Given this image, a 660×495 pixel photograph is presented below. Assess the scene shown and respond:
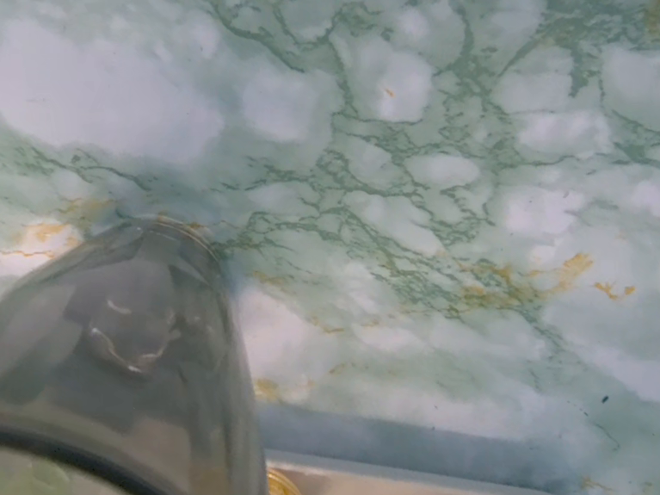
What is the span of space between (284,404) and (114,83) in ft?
0.41

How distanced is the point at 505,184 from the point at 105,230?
0.455 feet

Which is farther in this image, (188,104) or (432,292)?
(432,292)

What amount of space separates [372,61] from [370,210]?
1.84 inches

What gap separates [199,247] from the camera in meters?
0.20

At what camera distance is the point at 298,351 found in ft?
0.70

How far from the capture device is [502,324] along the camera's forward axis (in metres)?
0.22

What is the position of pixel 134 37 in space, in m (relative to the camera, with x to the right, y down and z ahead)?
(-0.065, -0.066, 0.183)

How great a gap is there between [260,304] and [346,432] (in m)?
0.06

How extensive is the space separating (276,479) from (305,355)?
0.04m

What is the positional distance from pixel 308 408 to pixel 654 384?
12.4cm

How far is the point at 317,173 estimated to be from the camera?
0.20 m

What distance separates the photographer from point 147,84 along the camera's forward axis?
0.614 ft

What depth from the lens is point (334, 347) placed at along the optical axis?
0.21 metres

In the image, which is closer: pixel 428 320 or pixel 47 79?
pixel 47 79

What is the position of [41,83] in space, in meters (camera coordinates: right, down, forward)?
(-0.098, -0.053, 0.184)

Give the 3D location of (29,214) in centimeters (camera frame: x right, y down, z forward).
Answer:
(-10.7, -1.1, 19.3)

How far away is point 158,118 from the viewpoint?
190mm

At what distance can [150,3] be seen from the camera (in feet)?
0.59

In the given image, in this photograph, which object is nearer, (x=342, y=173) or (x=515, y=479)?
(x=342, y=173)

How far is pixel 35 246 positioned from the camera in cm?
19.6
